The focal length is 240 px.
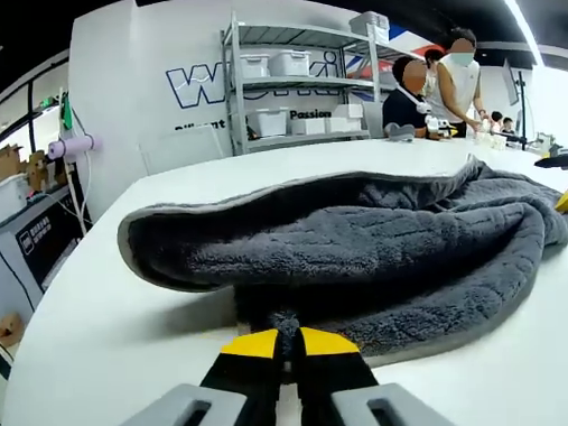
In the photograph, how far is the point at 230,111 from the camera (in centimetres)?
223.9

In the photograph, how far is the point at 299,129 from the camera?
2.240 m

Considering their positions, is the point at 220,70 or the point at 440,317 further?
the point at 220,70

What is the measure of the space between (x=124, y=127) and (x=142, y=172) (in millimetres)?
497

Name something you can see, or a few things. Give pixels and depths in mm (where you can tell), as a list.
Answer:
- white table [103, 331]
- dark grey towel [372, 248]: 122 mm

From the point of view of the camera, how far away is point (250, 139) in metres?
2.057

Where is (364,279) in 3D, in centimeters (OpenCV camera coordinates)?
(4.3, 3.5, 11.7)

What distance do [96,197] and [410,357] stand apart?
2.562m

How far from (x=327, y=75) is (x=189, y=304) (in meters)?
3.078

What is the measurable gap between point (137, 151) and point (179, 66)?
0.957 m

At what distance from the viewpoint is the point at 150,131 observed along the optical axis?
196.9 cm

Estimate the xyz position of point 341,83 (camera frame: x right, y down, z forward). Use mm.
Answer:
(558, -1316, 2085)

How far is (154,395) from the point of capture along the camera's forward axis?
82mm

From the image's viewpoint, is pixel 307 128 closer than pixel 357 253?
No

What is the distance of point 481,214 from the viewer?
13.5 centimetres

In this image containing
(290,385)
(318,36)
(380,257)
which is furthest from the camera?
(318,36)

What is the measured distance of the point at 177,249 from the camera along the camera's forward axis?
121 millimetres

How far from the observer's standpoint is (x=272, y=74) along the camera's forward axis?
193.8cm
